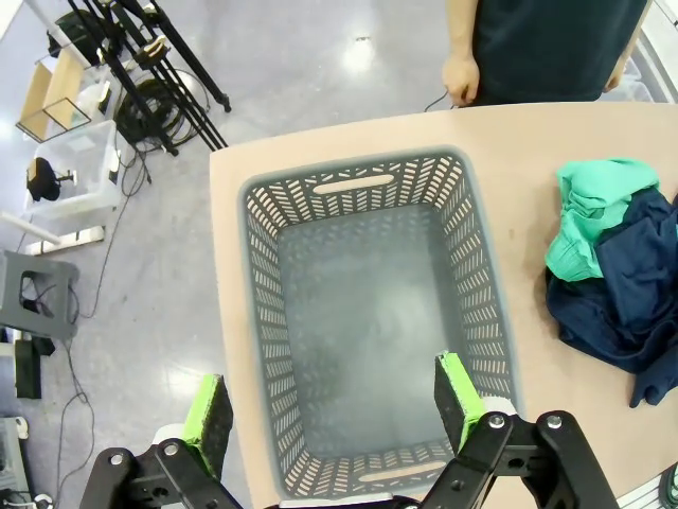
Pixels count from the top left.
Input: Tell me the distance between the green garment near [593, 207] and the surface at [259, 336]. In centimeters, please.
Output: 36.8 centimetres
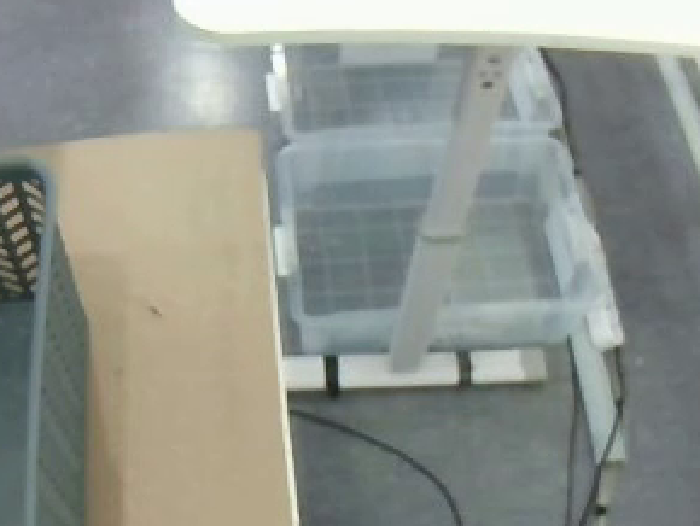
Input: Tell me the distance between the surface at [189, 462] and the table near [184, 519]. In centimeters, please.
Output: 3.3 centimetres
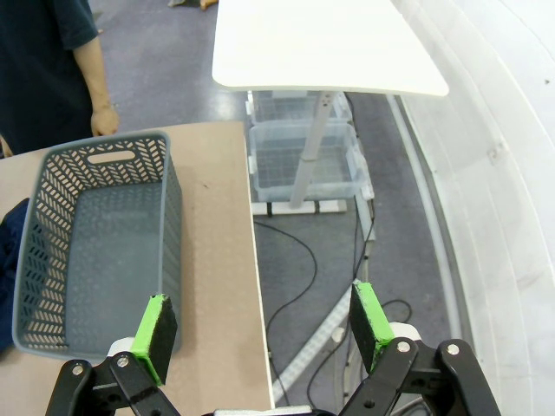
Input: Tell me the distance between the surface at [42, 364] and the white table near [321, 42]. In centimeters, please.
Output: 90.9 centimetres
